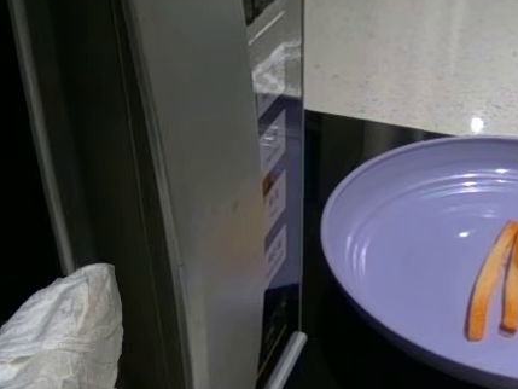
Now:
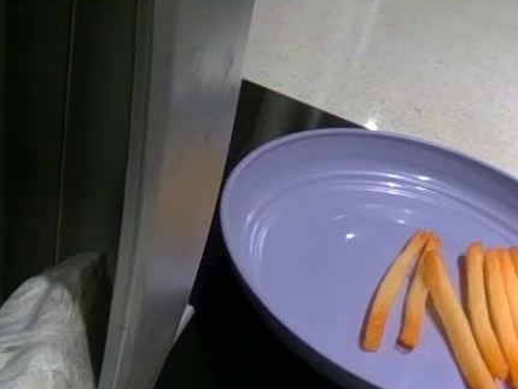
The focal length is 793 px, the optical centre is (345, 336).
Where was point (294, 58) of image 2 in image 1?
[372, 83]
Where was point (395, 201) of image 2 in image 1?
[483, 198]
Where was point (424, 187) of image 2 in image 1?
[509, 180]
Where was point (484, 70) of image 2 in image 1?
out of view
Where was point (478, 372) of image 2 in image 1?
out of view
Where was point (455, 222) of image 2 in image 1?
out of view
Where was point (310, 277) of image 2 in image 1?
[413, 282]
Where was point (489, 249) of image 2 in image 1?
out of view
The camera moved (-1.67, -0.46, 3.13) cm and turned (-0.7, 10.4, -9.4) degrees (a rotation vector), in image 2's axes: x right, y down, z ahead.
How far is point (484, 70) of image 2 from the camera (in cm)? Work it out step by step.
In image 1: out of view, so can't triangulate
Estimated depth ≈ 60.0 cm
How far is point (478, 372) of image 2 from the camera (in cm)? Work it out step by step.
In image 1: out of view, so can't triangulate
Estimated depth ≈ 32.0 cm
